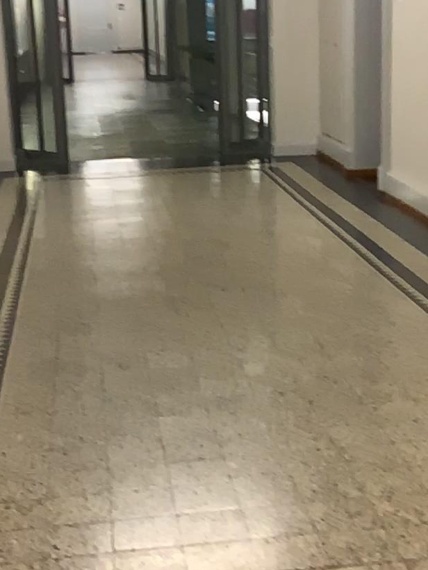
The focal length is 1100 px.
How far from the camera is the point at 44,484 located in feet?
11.9

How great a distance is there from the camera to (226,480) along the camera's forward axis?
3628 millimetres

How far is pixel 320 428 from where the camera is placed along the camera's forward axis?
4024mm

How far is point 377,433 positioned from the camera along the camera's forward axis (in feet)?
13.0

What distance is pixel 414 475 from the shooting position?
11.8 feet
